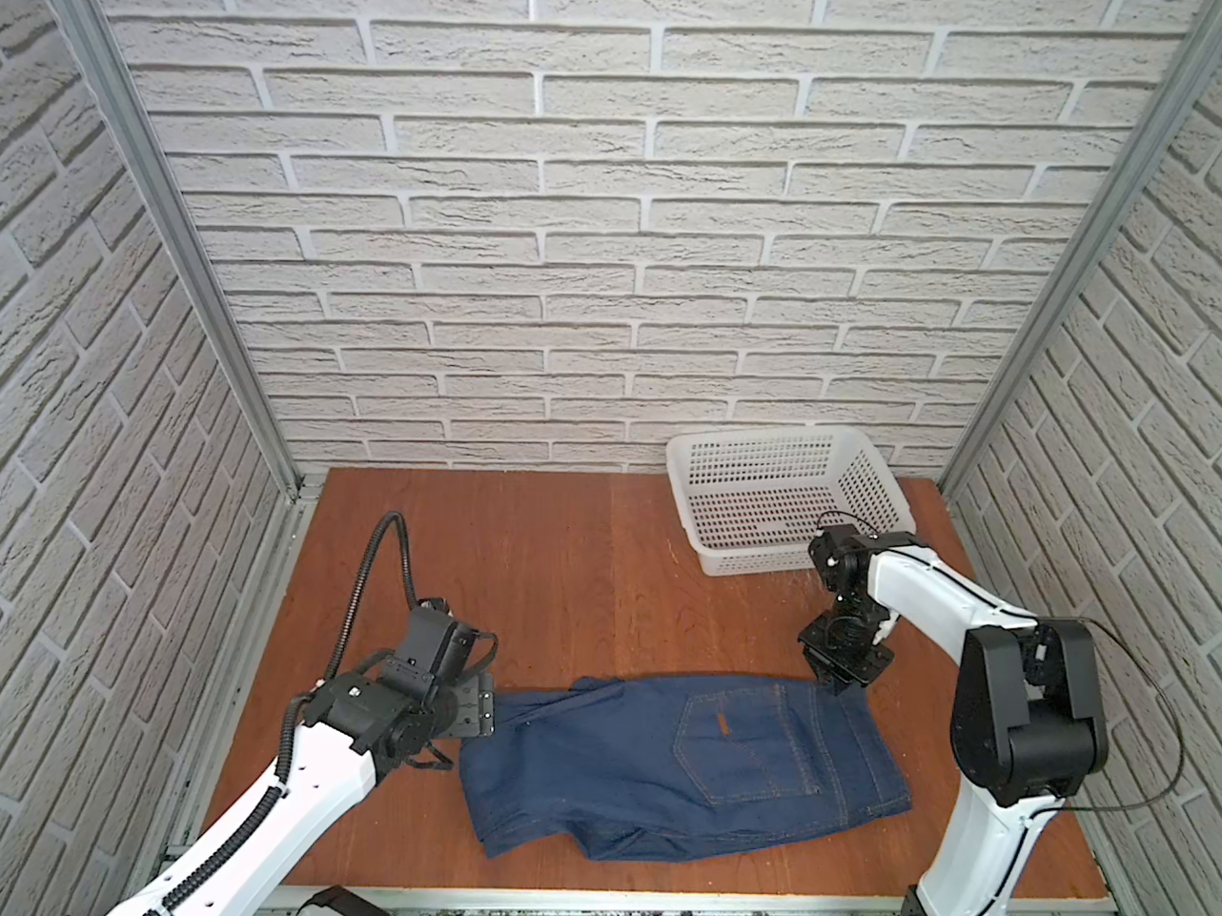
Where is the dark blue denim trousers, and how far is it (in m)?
(606, 770), 0.877 m
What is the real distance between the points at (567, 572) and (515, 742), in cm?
33.9
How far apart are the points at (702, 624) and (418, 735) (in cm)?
58.2
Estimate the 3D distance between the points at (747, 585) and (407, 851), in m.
0.624
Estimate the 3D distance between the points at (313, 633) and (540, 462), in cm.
48.6
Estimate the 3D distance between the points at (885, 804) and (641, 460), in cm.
68.6
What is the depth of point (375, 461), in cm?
125.3
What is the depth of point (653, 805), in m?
0.828
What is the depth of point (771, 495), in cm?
123.2
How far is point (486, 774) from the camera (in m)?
0.832
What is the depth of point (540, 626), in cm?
105.2
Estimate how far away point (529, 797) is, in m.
0.802
